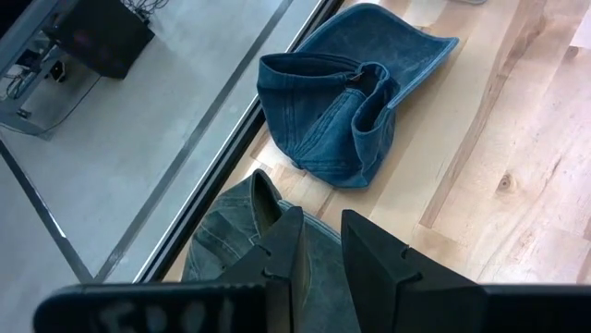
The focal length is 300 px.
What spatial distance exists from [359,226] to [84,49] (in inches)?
98.18

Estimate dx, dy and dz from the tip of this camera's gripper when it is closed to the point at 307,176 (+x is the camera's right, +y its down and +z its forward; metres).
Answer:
(0.000, -0.011, 0.233)

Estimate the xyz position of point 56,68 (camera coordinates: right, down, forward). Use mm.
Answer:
(-1949, -806, 2387)

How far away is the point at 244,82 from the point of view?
169.1cm

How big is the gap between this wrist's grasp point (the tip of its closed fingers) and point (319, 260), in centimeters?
16.9

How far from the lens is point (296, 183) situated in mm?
344

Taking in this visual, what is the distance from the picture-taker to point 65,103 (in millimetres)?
2366

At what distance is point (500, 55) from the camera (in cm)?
30.7

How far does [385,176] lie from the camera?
1.009 feet

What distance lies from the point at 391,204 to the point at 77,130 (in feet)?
8.48

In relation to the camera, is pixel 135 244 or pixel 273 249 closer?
pixel 273 249

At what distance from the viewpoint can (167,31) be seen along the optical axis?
87.56 inches

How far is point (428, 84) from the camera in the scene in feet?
1.07

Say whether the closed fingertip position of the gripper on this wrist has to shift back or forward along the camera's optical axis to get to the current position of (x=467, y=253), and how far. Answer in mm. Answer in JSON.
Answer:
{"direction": "forward", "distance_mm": 144}

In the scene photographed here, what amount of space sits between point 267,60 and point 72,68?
2973mm

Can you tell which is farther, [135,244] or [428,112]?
[135,244]

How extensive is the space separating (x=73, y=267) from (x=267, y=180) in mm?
1941

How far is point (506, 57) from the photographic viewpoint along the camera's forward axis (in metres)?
0.30

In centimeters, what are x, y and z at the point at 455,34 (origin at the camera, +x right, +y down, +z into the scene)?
(17.9, -15.2, 33.7)

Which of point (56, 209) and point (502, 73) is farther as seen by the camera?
point (56, 209)

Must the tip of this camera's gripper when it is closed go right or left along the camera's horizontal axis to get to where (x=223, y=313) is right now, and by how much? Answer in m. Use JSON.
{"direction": "left", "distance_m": 0.019}

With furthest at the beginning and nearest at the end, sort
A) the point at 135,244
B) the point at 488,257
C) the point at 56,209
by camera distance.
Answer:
the point at 56,209, the point at 135,244, the point at 488,257

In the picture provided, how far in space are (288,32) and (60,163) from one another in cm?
184.9

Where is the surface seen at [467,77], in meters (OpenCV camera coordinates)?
(0.178, -0.096, 0.312)

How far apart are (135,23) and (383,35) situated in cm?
237.2

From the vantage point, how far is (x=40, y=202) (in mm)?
2040

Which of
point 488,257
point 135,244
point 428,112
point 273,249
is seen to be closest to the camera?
point 273,249
